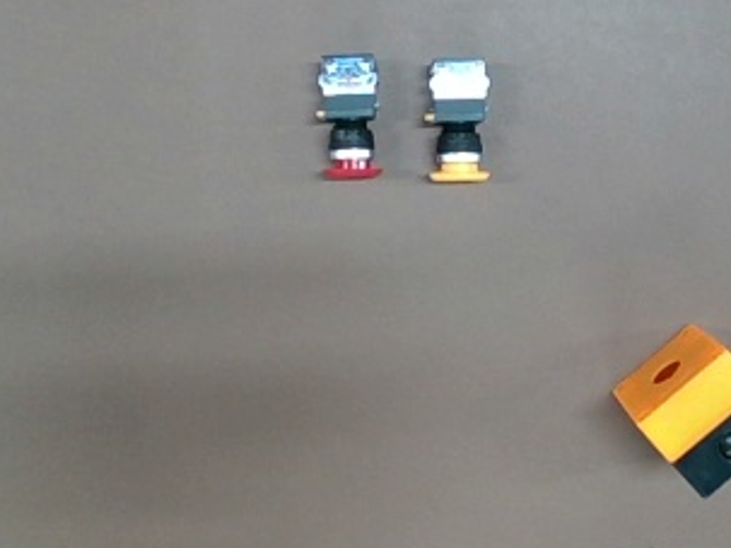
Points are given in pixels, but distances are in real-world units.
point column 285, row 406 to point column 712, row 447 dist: 28.0 centimetres
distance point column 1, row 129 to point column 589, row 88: 39.0 centimetres
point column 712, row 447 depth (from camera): 56.5 centimetres
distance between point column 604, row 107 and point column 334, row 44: 18.2 centimetres
